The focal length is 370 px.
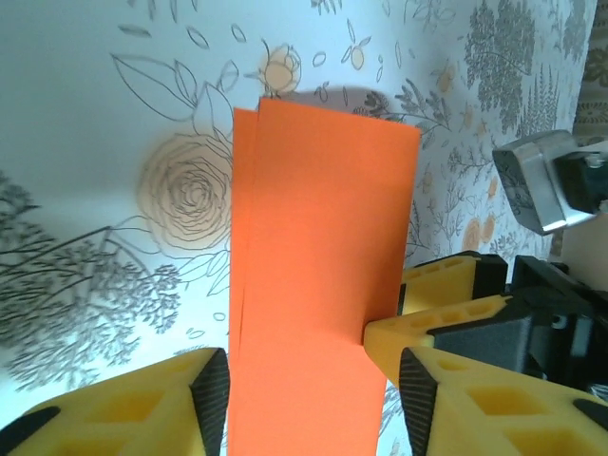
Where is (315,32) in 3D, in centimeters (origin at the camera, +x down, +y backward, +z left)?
(-7.7, -14.5, -0.3)

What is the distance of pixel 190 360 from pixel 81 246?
0.05m

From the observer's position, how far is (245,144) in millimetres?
131

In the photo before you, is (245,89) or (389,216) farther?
(389,216)

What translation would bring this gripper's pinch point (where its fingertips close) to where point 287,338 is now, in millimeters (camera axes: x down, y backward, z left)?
(13, -64, 10)

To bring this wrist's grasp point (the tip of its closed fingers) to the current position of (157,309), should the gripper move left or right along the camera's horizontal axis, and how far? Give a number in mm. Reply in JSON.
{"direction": "left", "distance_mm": 50}

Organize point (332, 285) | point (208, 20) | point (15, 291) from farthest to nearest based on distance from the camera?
point (332, 285), point (208, 20), point (15, 291)

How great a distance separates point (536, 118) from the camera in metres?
0.39

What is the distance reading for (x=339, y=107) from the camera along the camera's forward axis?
0.537ft

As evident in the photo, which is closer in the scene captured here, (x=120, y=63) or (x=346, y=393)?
(x=120, y=63)

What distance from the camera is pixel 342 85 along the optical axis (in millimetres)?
162

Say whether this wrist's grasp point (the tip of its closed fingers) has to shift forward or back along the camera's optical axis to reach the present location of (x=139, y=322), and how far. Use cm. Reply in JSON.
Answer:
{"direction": "forward", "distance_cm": 2.1}

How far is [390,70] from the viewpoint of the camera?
0.610 ft

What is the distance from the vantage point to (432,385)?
0.233 ft

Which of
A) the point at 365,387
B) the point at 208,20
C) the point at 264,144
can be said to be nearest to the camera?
the point at 208,20

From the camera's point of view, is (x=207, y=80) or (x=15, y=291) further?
(x=207, y=80)

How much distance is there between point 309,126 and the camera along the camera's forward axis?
0.14 m

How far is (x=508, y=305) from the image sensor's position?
0.15 m

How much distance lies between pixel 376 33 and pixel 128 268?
149mm

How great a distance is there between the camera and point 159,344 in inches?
4.77

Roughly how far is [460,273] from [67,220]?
18.4 cm

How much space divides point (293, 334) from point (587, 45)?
60.0cm

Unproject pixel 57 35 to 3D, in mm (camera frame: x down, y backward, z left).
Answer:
(-46, -87, 60)

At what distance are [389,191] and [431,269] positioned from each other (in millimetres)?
68

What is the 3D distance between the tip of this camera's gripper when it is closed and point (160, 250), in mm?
59

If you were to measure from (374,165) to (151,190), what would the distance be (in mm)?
93

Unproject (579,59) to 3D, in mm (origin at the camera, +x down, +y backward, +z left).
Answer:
(-222, -481, -357)
